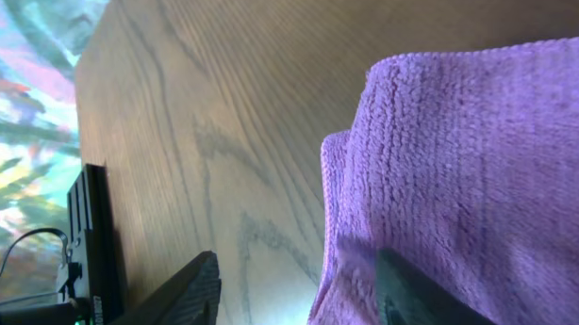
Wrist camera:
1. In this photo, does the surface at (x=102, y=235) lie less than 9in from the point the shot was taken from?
no
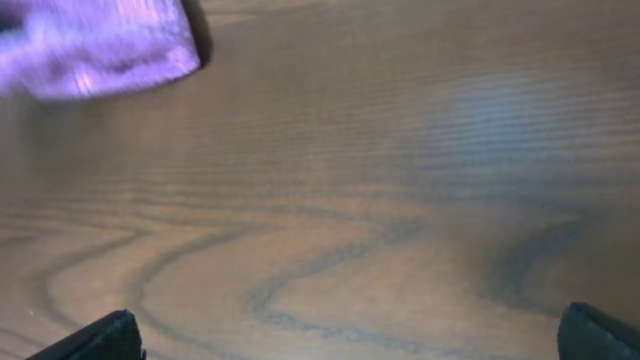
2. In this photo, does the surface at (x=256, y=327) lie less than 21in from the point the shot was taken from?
yes
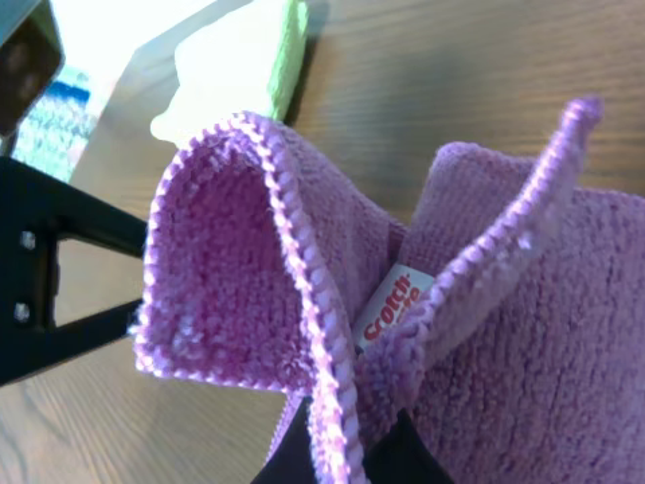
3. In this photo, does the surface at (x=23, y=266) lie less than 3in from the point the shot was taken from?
no
